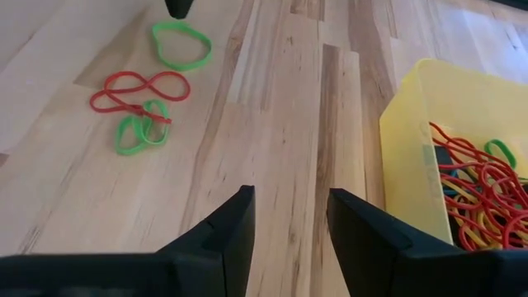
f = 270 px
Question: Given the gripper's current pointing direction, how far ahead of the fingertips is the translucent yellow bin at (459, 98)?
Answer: 0.155 metres

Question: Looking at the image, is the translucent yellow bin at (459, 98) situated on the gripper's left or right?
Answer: right

